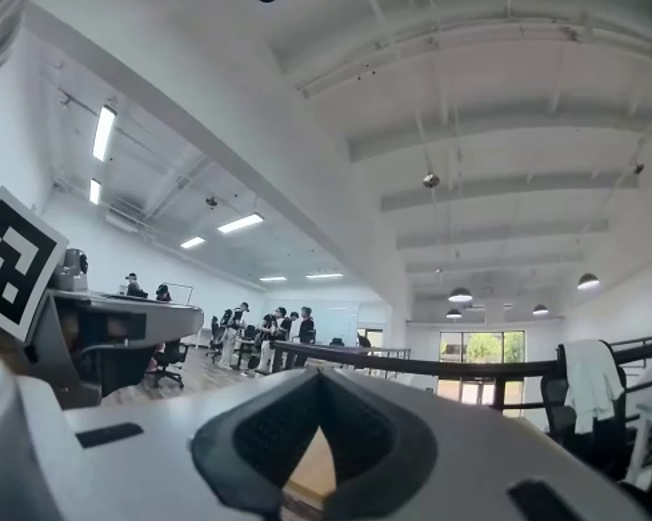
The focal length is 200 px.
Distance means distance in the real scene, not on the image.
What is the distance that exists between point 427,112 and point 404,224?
7.647ft

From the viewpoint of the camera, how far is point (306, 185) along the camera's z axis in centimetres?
194.3

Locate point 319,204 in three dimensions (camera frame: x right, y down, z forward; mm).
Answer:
(-70, -606, 2125)

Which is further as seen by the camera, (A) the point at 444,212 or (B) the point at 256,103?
(A) the point at 444,212

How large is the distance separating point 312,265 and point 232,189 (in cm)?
330.1

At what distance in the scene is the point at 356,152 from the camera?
2.646 m

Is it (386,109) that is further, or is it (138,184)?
(138,184)

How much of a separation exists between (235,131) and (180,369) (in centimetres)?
385.6

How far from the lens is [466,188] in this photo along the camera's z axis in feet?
9.482

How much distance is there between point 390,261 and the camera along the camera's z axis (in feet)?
13.894

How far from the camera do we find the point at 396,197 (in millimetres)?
3529

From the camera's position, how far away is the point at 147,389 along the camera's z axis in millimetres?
1663

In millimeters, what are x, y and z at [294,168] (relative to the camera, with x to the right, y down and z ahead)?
(-296, -871, 1791)

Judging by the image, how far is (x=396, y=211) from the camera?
3.662 meters

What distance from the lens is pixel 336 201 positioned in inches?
95.59

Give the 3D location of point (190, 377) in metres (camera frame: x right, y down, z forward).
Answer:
(-2.229, 1.926, 2.593)

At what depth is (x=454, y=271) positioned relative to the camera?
4.698 metres

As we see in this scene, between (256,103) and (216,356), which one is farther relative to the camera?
(216,356)

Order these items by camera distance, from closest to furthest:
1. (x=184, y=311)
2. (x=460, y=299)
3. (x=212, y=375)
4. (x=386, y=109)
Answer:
1. (x=184, y=311)
2. (x=386, y=109)
3. (x=212, y=375)
4. (x=460, y=299)

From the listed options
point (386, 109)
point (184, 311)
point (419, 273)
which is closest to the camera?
point (184, 311)

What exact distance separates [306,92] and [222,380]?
443.8 centimetres

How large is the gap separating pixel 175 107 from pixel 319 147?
1552 mm

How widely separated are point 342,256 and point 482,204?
108.03 inches
